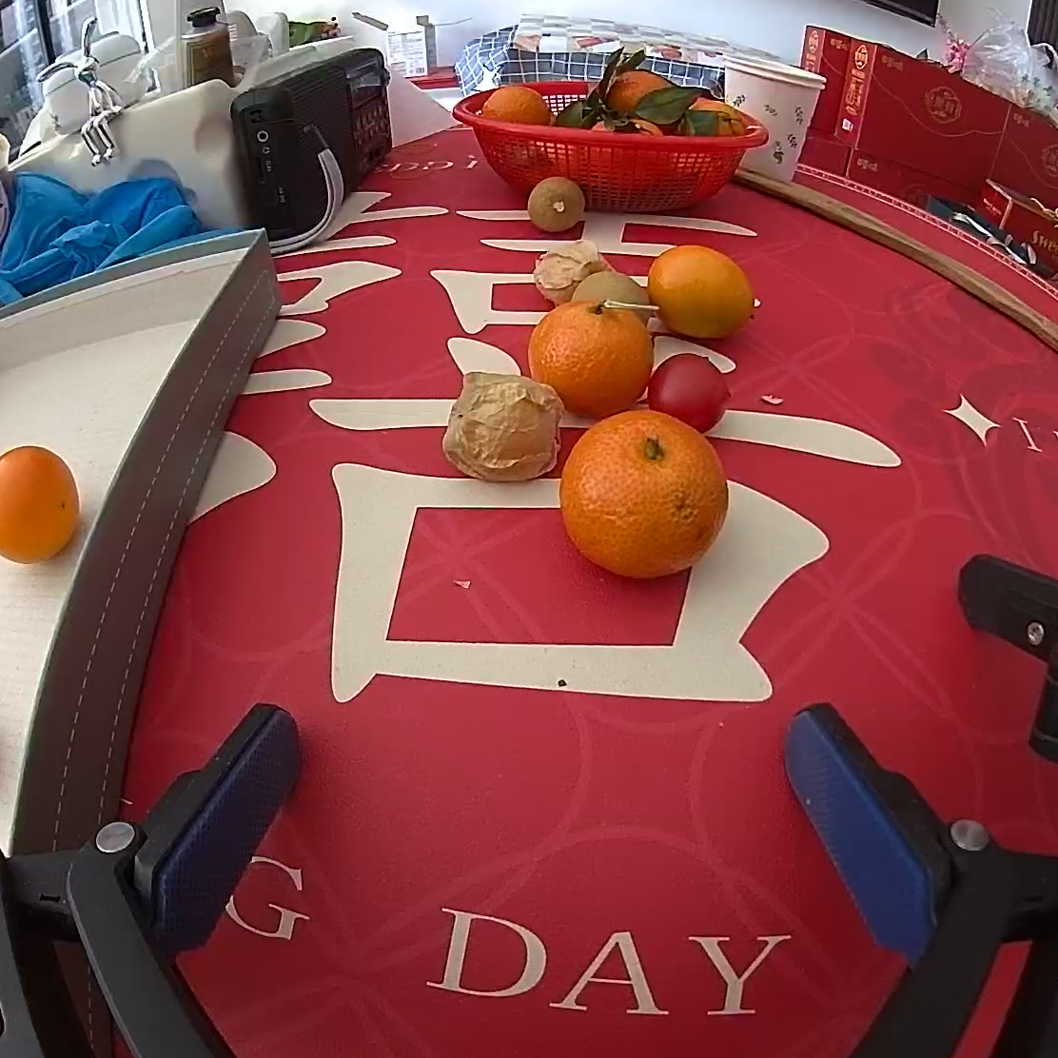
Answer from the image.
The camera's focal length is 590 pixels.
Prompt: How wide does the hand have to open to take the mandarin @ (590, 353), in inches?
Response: 1.3 in.

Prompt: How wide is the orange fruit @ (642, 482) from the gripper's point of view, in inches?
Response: 1.4 in.

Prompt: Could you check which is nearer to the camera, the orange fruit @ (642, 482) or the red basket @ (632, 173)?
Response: The orange fruit.

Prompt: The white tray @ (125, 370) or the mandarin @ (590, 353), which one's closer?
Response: The mandarin.

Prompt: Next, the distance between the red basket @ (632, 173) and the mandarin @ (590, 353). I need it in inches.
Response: 5.8 in.

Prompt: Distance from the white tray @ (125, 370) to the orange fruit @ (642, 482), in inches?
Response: 8.3 in.

